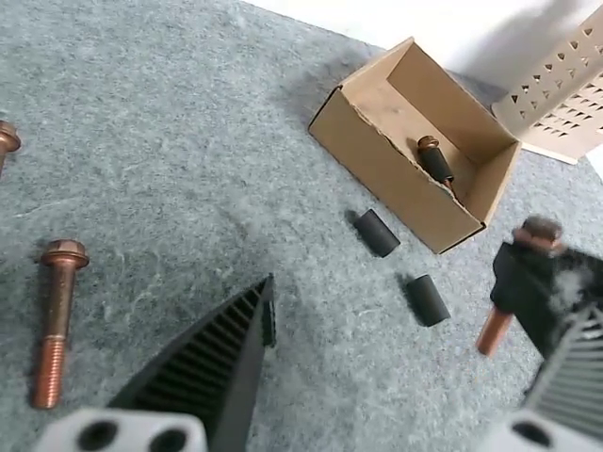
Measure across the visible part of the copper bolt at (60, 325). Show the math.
Real span ≈ 7.1 cm
Edges: (56, 402), (66, 240)
Apparent span = √((66 - 56)² + (402 - 240)²) = 162 px
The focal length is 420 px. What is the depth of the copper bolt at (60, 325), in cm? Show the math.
Depth = focal length · real span / apparent span = 420 · 7.1 / 162 = 18.4 cm
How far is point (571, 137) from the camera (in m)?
0.511
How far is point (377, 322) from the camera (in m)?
0.280
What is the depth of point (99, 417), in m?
0.074
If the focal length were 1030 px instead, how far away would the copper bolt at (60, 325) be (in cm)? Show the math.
Depth = focal length · real span / apparent span = 1030 · 7.1 / 162 = 45.1 cm
